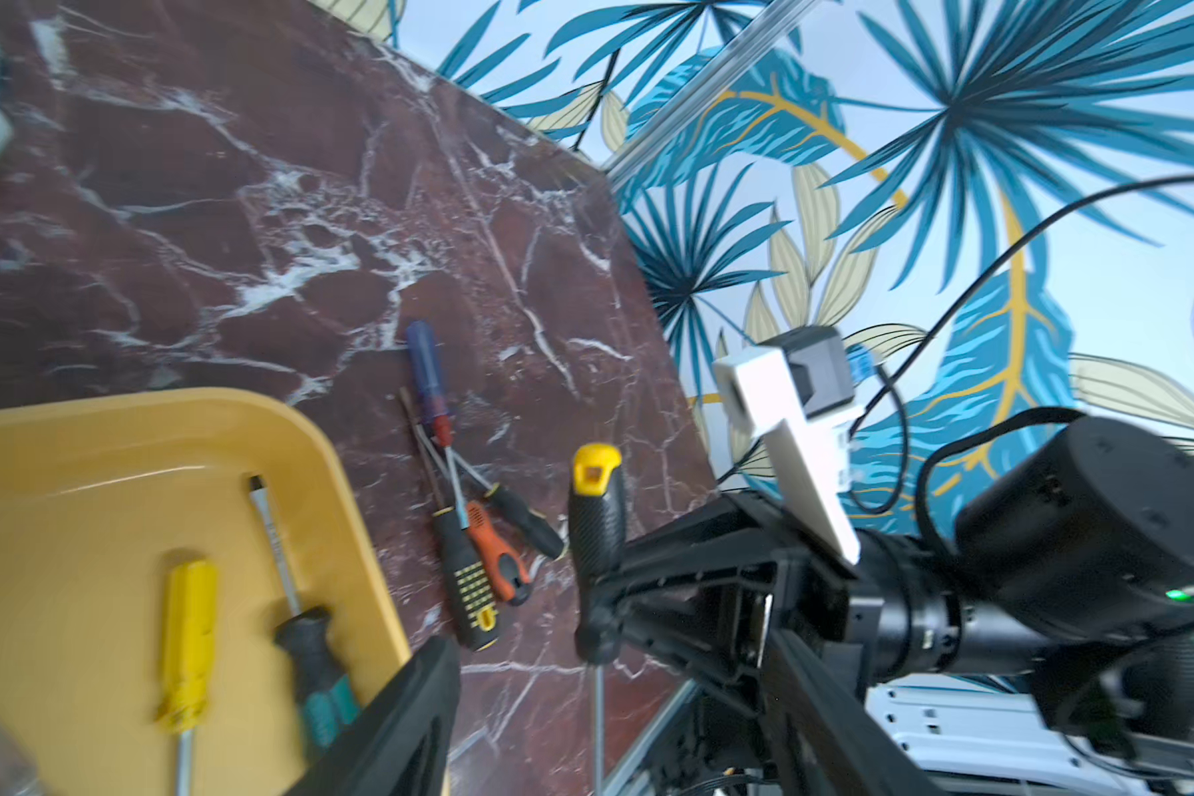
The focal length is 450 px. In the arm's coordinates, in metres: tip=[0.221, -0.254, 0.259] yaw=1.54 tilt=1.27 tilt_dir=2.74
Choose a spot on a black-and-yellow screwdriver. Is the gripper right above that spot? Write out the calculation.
Black-and-yellow screwdriver: at (597, 512)
Spot straight below the gripper: (239, 702)
Offset right in the image ≈ 0.050 m
Offset up in the image ≈ 0.058 m
Image right, in the arm's axes = (cos(yaw), sin(yaw)) = (cos(1.54), sin(1.54)) = (0.031, 1.000)
Image up, in the arm's axes = (-sin(yaw), cos(yaw)) = (-1.000, 0.031)
Move = offset right · image right + offset up · image up = 0.050 · (0.031, 1.000) + 0.058 · (-1.000, 0.031) = (-0.056, 0.052) m
New position = tip + move = (0.221, -0.254) + (-0.056, 0.052) = (0.165, -0.202) m
Distance to move = √((-0.056)² + 0.052²) = 0.076 m
Lined up (within 0.02 m)? 0.076 ≥ 0.02, so no
